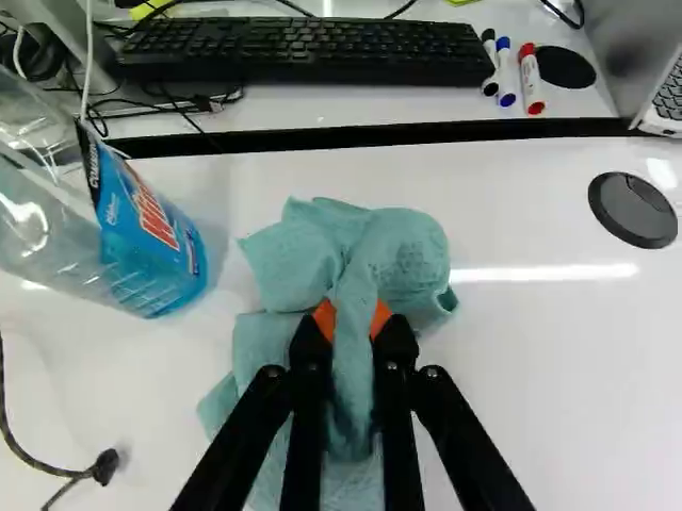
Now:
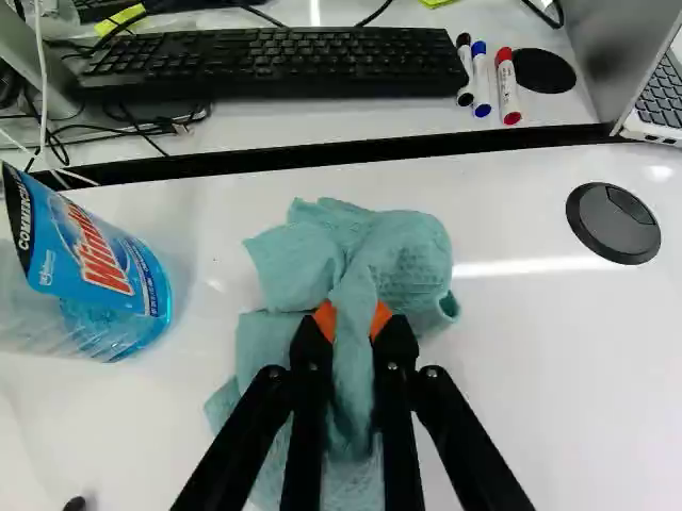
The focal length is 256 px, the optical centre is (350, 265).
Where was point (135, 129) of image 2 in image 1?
[173, 106]
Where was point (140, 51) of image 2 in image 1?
[178, 33]
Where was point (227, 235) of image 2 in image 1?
[261, 208]
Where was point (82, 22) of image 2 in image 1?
[119, 6]
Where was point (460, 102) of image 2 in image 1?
[486, 91]
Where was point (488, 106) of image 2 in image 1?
[513, 96]
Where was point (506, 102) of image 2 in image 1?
[530, 93]
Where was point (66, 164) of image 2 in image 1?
[104, 136]
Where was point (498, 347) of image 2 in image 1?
[523, 320]
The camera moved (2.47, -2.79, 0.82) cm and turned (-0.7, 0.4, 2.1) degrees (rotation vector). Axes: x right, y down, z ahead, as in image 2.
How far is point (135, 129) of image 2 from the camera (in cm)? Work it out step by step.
In image 1: (173, 106)
Lens distortion: small
With the camera's turn undone = (173, 106) rotated by (0.7, -0.4, -2.1) degrees = (163, 108)
Disparity in x = 163 - 135 = 28 px
Pixels from centre = 163 - 350 = -187 px
Depth = (focal length * move right - pixels from centre * move ahead) / disparity = (256 * 2.47 - (-187) * 0.82) / 28 = (632.32 - (-153.34)) / 28 = 785.66 / 28 = 28.1 cm
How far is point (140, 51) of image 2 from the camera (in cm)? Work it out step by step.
In image 1: (178, 33)
Lens distortion: too large to triangulate
Depth by eye ~ 29.2 cm
